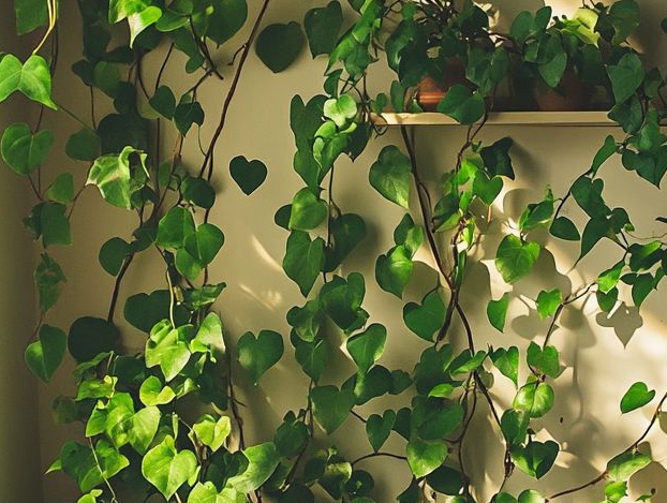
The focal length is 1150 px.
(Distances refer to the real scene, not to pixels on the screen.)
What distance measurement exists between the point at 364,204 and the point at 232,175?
28 cm

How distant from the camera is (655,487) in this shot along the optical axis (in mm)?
2335

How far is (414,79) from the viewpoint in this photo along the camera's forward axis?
216 centimetres

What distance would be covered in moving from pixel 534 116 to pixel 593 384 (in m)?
0.59

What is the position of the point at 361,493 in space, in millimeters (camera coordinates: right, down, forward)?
(58, 492, 2333)

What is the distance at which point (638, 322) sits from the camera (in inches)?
91.3

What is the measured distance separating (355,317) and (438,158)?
0.38 meters

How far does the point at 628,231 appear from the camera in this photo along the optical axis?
224 centimetres

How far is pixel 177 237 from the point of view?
2.27 m

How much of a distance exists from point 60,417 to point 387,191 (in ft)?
2.61

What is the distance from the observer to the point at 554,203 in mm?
2285

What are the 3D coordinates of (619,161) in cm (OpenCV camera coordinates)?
(58, -18, 232)

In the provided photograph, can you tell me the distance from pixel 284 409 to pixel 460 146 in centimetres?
66

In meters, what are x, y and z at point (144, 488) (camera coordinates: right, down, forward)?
(-0.39, 0.49, 2.43)

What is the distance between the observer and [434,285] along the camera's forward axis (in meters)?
2.38

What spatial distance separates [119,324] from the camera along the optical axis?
8.07ft

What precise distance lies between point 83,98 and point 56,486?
0.82 meters

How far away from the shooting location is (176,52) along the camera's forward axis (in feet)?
7.95
